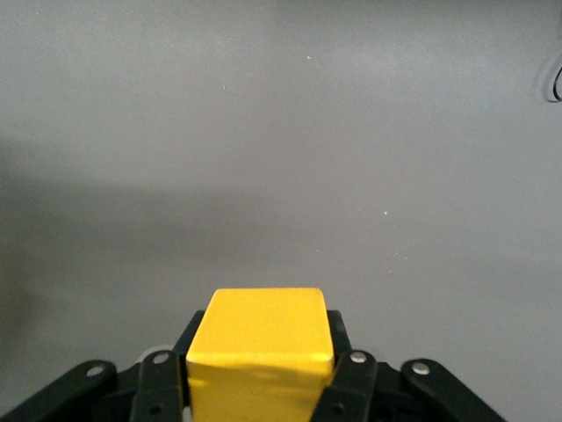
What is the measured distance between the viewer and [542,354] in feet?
1.926

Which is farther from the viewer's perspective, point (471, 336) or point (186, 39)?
point (471, 336)

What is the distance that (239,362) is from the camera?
111 mm

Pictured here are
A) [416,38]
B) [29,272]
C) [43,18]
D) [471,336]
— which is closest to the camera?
[416,38]

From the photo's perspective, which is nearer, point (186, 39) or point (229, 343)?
point (229, 343)

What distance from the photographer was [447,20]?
45.1 centimetres

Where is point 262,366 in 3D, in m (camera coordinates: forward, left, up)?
(0.111, 0.007, -0.050)

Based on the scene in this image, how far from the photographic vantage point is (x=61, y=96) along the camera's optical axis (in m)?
0.524

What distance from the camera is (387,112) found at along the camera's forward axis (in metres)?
0.491

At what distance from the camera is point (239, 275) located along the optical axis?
590 millimetres

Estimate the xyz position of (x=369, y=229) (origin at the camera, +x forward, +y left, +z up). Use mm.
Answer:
(546, -138, -28)

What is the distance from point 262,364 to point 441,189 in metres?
0.484

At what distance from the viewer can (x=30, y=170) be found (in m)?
0.565

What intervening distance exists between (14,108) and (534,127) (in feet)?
2.591

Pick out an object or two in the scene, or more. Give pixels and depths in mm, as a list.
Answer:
- block (260,338): 121 mm

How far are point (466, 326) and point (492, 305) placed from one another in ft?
0.182

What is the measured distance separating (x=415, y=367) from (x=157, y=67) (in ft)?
1.718

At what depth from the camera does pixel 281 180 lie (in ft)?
1.752
